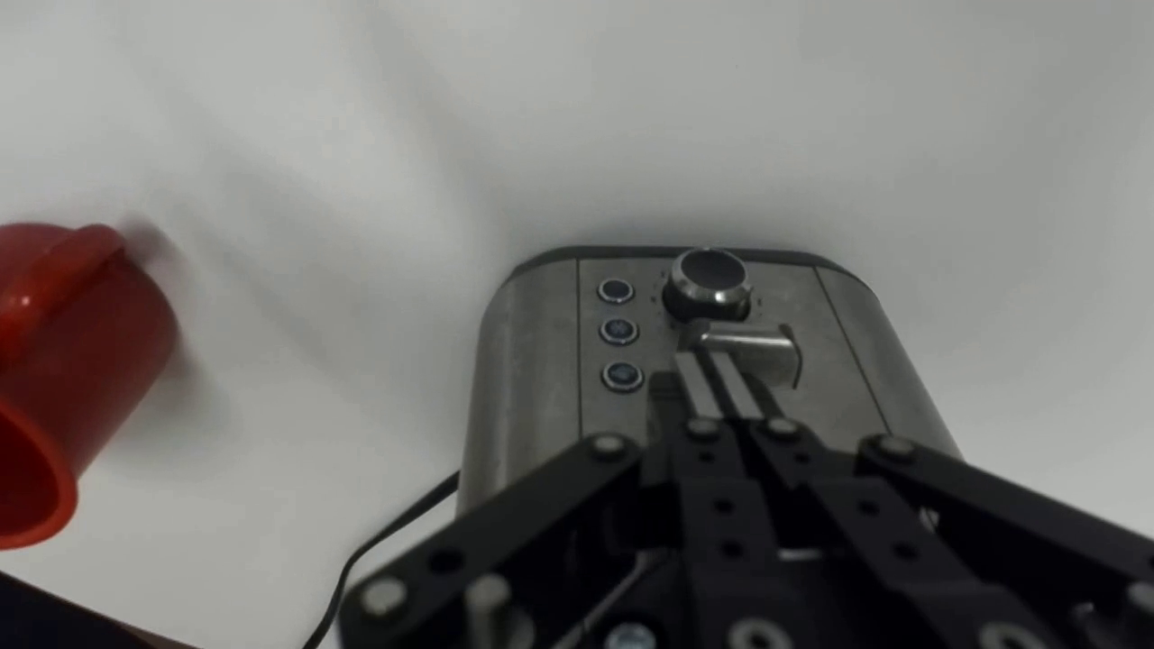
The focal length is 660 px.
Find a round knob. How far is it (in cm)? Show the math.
Location: (707, 289)
Opposite edges: (666, 285), (749, 283)
Size in the image = sqrt((749 - 666)^2 + (285 - 283)^2) = 83 px
Actual size: about 2.5 cm
Distance from the camera = focal length * actual size / size in the image = 660 * 2.5 / 83 = 19.9 cm
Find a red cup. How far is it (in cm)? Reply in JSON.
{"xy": [86, 312], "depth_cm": 22.7}
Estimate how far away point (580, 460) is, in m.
0.117
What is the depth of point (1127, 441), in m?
0.310
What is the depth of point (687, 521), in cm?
9.5
